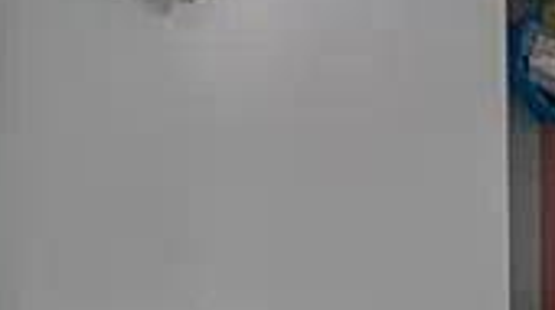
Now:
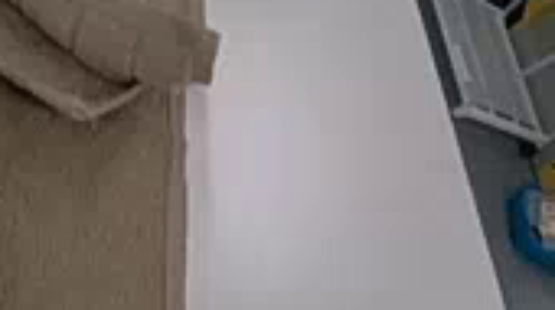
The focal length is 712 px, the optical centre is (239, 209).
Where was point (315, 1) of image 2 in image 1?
out of view
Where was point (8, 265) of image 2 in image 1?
out of view
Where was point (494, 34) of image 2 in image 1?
out of view
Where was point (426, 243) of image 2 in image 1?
out of view
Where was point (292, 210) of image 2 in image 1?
out of view
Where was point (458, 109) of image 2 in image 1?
out of view
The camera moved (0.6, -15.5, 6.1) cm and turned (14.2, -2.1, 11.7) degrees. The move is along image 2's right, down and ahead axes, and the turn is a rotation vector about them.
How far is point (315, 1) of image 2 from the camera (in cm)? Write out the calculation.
In image 1: out of view, so can't triangulate
Depth ~ 51.5 cm
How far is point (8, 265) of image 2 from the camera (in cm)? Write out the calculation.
In image 1: out of view, so can't triangulate
Depth ~ 28.8 cm
